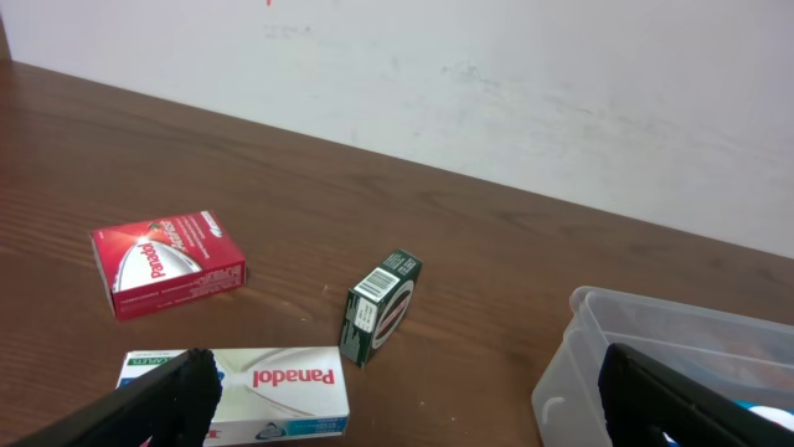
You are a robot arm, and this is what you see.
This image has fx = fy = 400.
Prompt: So, the container near [726, 348] or the red box near [169, 258], which would you say is closer to the gripper's fingertips? Answer in JSON.
Response: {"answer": "red box"}

Prompt: To land on the small green box near [379, 297], should the white box near [285, 392] move up or down on screen? Answer in JSON.
Response: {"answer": "up"}

Prompt: Taking the white box near [285, 392] as the fixed target, in which direction, right or left, must the container near [726, 348] travel within the frame? Answer in JSON.
Response: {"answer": "left"}

Prompt: The small green box near [379, 297]: which way does the container near [726, 348] have to move to get there, right or left? Answer in JSON.
Response: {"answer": "left"}

